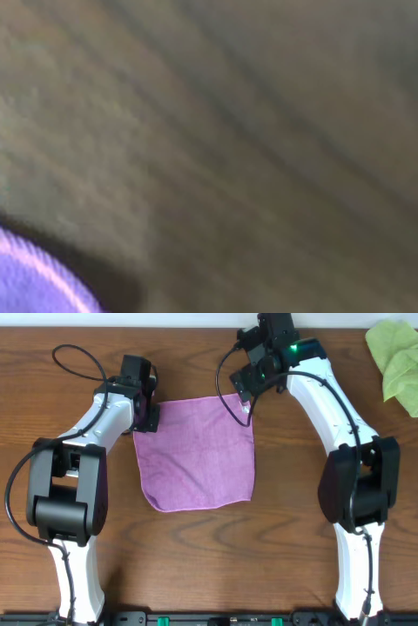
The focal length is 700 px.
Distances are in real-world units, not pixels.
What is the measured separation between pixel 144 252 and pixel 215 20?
0.067 meters

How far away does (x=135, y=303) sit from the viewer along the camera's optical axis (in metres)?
0.186

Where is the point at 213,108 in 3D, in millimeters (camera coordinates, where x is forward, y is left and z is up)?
(196, -1, 13)

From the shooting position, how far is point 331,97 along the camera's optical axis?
20.2 cm

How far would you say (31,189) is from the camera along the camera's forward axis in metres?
0.185

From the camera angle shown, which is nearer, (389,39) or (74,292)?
(74,292)

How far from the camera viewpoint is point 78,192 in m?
0.187

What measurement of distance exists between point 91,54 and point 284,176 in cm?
6.3

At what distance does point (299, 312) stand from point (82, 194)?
6.8 cm

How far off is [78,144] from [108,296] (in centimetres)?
4.2

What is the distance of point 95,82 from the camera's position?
19.1 cm

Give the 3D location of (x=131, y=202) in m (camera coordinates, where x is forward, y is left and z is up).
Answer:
(0.189, 0.021, -0.013)

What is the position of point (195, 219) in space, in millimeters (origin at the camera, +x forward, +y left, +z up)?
(191, 4, -18)

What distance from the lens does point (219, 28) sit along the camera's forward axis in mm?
199

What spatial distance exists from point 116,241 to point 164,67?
0.049 metres

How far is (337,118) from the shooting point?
20.1 centimetres

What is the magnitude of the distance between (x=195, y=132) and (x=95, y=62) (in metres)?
0.033

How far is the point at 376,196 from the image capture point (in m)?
0.200

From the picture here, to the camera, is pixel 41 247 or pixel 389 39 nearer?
pixel 41 247

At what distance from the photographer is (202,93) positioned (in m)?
0.196
